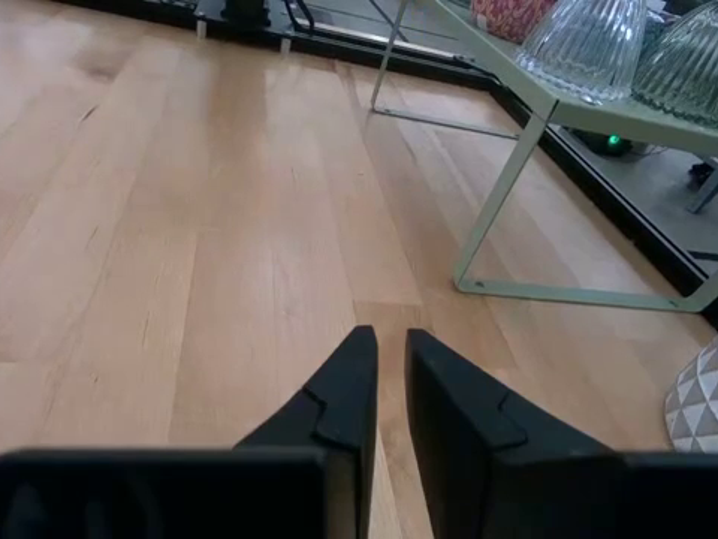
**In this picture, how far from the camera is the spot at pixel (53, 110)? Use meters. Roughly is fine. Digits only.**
0.38

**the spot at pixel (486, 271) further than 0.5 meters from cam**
No.

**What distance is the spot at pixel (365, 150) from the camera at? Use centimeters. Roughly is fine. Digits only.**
47

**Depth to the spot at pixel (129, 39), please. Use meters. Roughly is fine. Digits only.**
0.53

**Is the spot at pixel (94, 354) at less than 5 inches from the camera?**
No.

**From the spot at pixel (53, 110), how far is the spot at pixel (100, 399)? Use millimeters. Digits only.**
285

